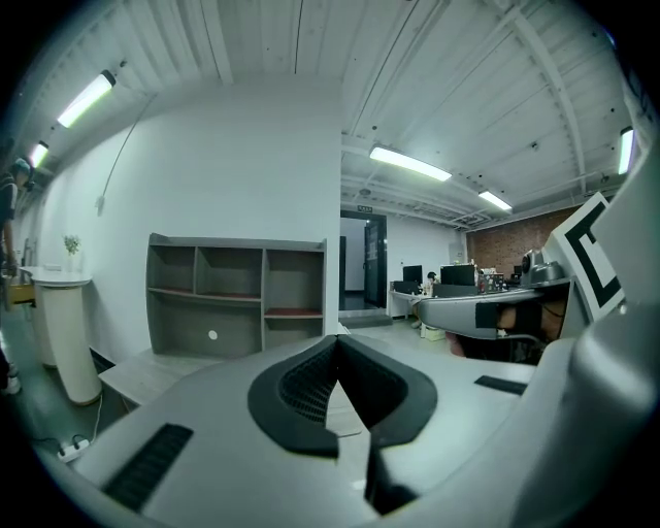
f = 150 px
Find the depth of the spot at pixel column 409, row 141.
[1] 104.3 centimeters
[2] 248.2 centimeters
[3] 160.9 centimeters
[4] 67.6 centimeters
3
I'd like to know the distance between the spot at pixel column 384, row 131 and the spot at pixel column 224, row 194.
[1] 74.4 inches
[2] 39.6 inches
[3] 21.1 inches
1
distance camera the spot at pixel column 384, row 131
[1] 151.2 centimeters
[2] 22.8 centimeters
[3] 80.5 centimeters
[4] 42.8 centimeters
1
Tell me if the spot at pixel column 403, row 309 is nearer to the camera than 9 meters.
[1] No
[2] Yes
2
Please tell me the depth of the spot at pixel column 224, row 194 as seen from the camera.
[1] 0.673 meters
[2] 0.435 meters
1
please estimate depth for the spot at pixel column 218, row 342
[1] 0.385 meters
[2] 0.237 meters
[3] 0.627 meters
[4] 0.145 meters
3
